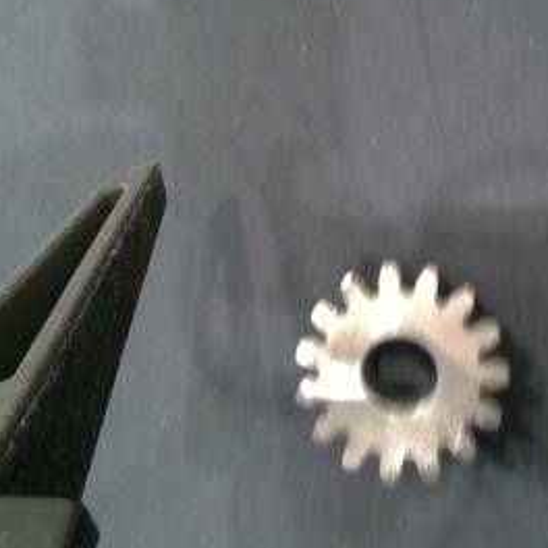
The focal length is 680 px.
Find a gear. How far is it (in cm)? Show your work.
Position in the image: (397, 322)
Edge pixels: (397, 266), (407, 459)
Apparent span = √((407 − 397)² + (459 − 266)²) = 193 px
Real span ≈ 3.7 cm
Depth = focal length × real span / apparent span = 680 × 3.7 / 193 = 13.0 cm
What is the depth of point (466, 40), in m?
0.159
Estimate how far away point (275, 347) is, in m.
0.158
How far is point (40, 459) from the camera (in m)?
0.076
